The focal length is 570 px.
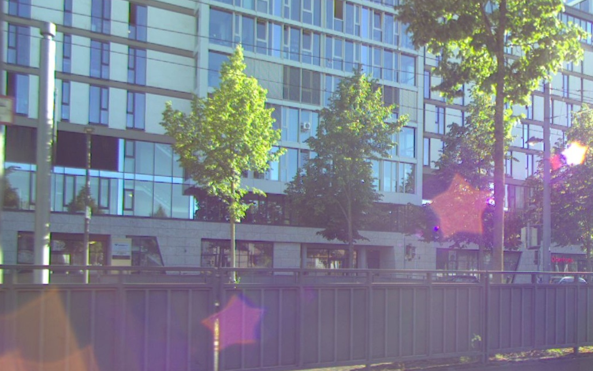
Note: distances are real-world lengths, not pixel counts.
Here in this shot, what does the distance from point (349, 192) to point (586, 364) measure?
26.1 metres

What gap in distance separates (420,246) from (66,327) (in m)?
46.5

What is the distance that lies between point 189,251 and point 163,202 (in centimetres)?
380

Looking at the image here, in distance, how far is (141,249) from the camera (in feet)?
133

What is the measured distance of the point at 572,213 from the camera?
37.5m

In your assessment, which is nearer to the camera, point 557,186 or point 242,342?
point 242,342

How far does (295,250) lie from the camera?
44755mm

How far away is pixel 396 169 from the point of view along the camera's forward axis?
1824 inches

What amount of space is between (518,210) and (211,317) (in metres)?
35.2

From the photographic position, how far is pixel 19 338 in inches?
167

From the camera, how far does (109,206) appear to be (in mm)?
40188

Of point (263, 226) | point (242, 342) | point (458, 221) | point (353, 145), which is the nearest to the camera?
point (242, 342)

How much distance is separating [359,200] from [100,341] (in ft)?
93.5

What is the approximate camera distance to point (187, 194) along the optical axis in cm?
4208

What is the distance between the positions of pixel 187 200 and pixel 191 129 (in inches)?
1006

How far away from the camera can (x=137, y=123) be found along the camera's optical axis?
4141cm

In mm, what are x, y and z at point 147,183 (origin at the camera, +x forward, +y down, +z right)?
(41415, -1, -10106)

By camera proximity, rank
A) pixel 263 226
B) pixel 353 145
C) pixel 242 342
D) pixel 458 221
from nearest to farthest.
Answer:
pixel 242 342
pixel 353 145
pixel 458 221
pixel 263 226

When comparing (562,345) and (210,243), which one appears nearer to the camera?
(562,345)

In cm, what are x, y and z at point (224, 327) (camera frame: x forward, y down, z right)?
(472, 113, -59)

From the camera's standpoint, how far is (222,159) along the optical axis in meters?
17.1

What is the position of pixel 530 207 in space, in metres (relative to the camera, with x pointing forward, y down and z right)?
(41.11, 1.48, 17.63)
